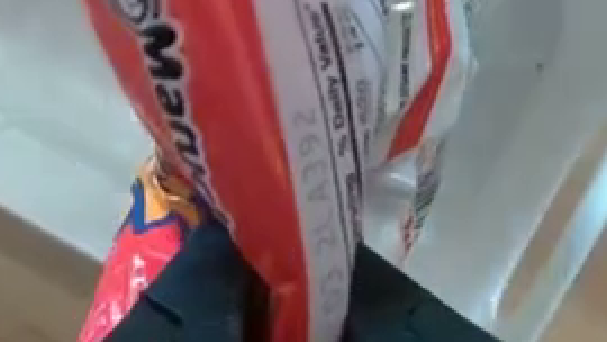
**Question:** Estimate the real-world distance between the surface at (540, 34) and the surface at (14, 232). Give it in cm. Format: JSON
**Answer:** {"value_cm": 19.9}

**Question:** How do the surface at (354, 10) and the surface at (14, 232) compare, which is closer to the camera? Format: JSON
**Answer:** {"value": "surface at (354, 10)"}

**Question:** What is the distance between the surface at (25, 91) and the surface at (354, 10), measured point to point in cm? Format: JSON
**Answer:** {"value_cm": 21.6}

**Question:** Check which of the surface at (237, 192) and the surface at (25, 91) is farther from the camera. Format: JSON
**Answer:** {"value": "surface at (25, 91)"}

